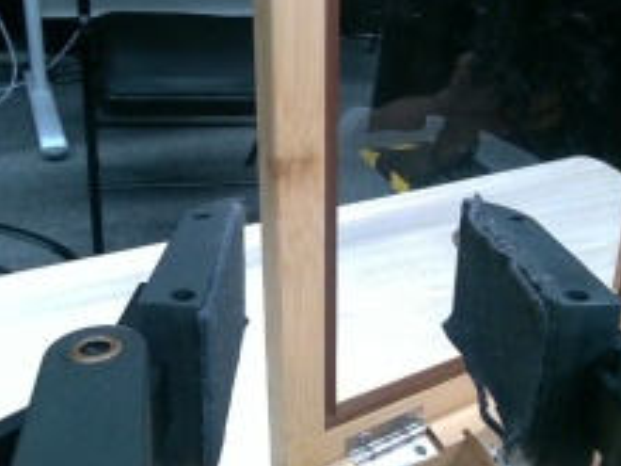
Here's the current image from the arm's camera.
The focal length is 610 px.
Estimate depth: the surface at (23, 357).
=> About 34.2 centimeters.
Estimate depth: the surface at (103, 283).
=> About 39.9 centimeters.
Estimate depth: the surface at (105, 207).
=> About 149.1 centimeters.
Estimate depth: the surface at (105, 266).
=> About 41.3 centimeters.
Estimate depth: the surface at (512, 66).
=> About 23.4 centimeters.
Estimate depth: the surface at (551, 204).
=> About 27.6 centimeters.
